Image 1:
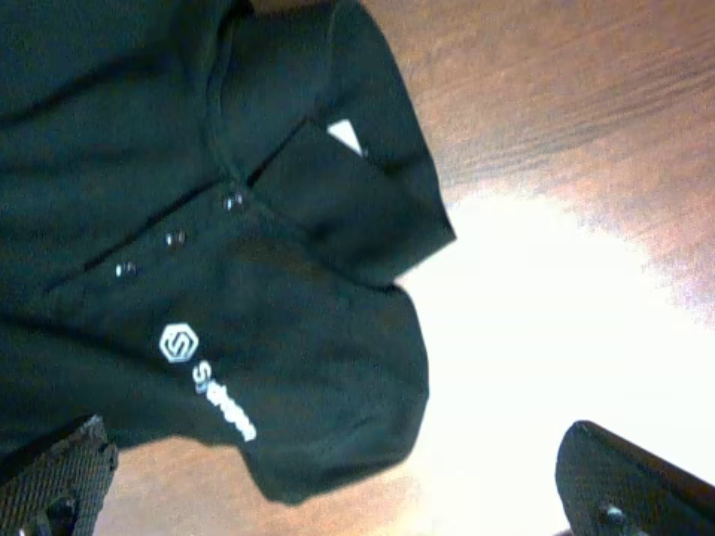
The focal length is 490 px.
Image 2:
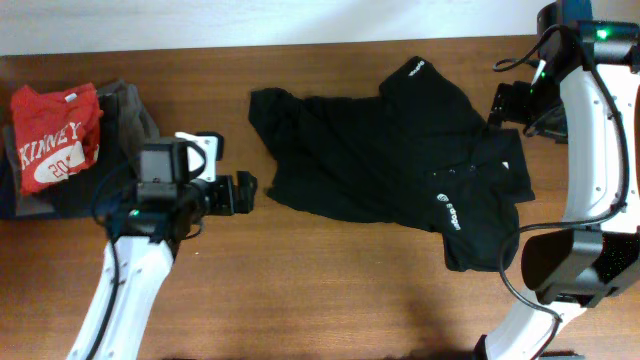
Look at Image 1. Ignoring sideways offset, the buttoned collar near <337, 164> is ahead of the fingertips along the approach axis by 230 mm.
